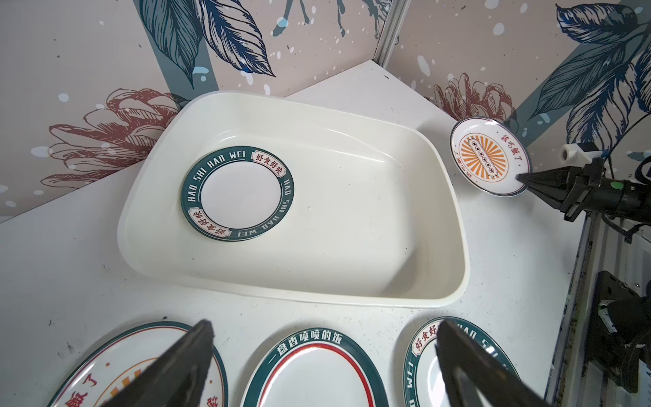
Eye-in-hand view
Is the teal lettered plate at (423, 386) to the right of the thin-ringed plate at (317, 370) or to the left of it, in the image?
right

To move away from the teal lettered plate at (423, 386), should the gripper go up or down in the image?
up

